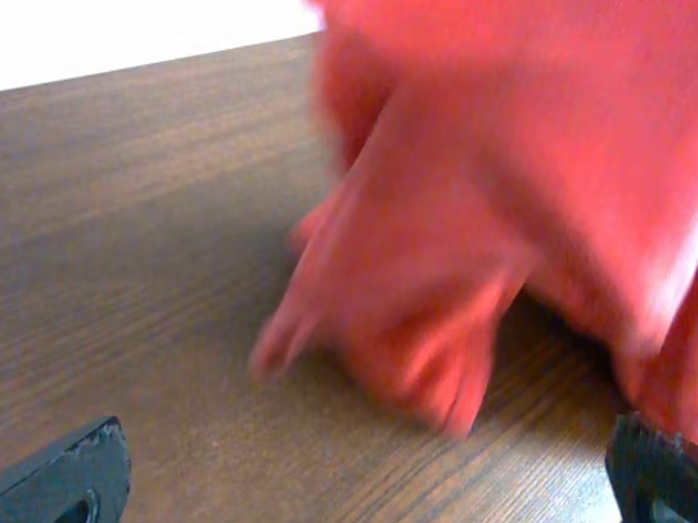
[request] depth check: the surface at 294,496 vs the surface at 239,103, which is farther
Answer in JSON.
[reply] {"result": "surface at 239,103"}
[request] Is the surface at 138,450 at a shallower depth than the surface at 544,350? Answer in JSON.
[reply] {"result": true}
[request] Estimate the true distance between the surface at 138,450 and the surface at 100,404. In inches, please. Answer in JSON.
[reply] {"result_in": 1.3}
[request] what depth is the surface at 100,404 at
In inches, please. Answer in JSON.
[reply] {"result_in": 10.1}
[request] How far would I have to move to get from the surface at 294,496 to the surface at 239,103 in a straight line? In inches, please. Answer in JSON.
[reply] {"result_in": 12.7}
[request] Looking at this photo, what's the depth of the surface at 426,450? In inches, please. Answer in JSON.
[reply] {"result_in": 10.8}
